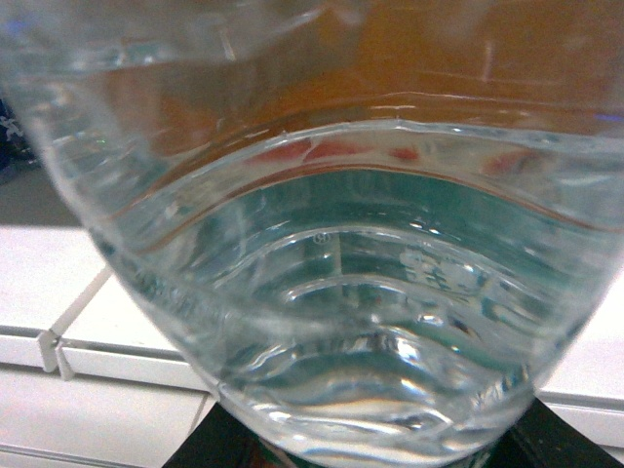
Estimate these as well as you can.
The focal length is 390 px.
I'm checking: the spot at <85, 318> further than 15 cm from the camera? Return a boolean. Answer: true
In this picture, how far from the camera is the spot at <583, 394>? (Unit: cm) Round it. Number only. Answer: 23
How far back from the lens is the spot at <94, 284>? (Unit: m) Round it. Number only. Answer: 0.37
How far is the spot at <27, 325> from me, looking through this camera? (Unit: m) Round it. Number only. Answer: 0.33
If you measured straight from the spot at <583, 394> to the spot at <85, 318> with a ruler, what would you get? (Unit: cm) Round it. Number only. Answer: 38
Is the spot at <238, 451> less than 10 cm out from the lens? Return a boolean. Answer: true
